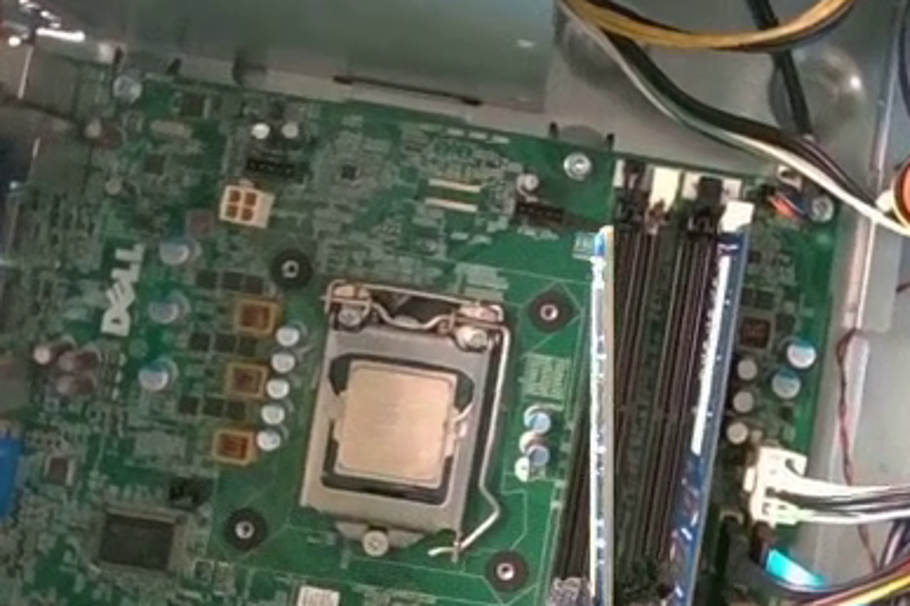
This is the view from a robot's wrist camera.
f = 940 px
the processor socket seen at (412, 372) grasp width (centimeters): 5.1
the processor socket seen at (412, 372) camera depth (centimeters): 26.3
